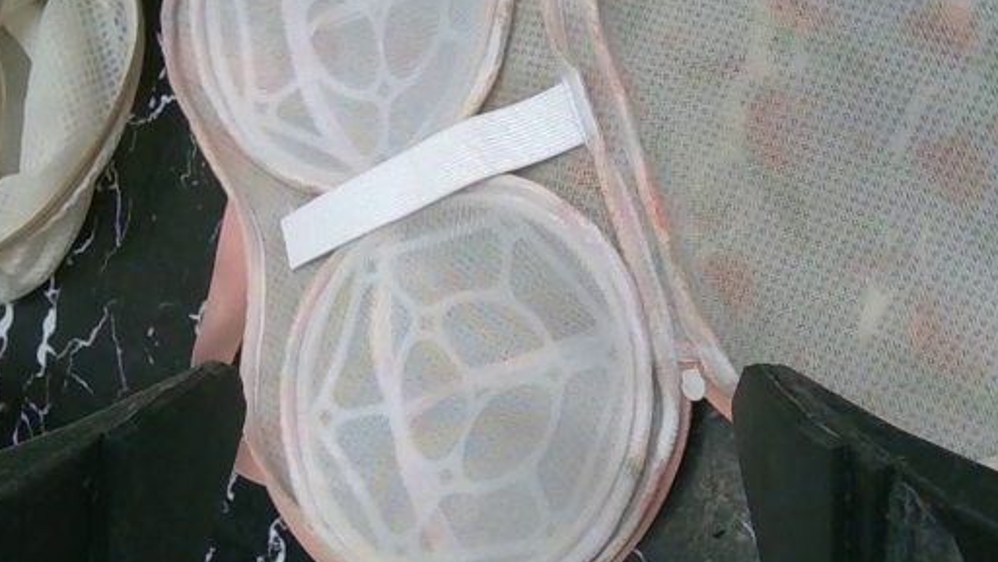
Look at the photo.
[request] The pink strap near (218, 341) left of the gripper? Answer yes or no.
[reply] Yes
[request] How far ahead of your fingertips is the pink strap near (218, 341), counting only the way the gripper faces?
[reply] The forward offset of the pink strap near (218, 341) from the gripper's fingertips along the gripper's axis is 0.124 m.
